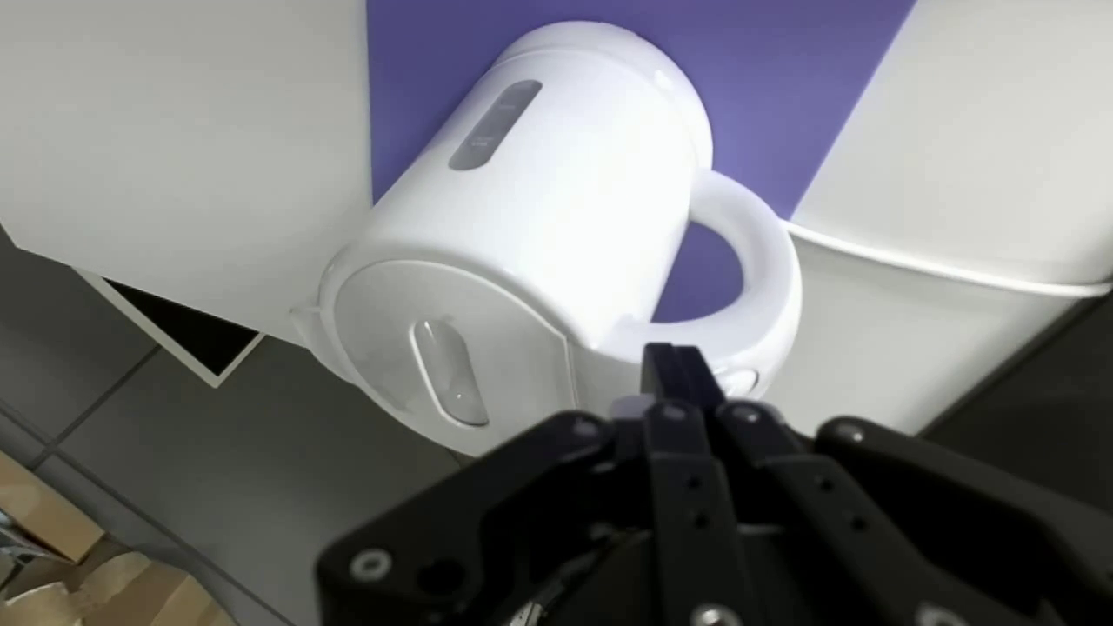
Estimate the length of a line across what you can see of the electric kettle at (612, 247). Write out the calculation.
Physical size: about 20.4 cm
Endpoints: (447, 447), (710, 130)
Apparent size = sqrt((710 - 447)^2 + (447 - 130)^2) = 412 px
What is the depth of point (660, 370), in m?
0.150
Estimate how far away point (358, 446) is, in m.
1.633
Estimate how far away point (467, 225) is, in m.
0.209
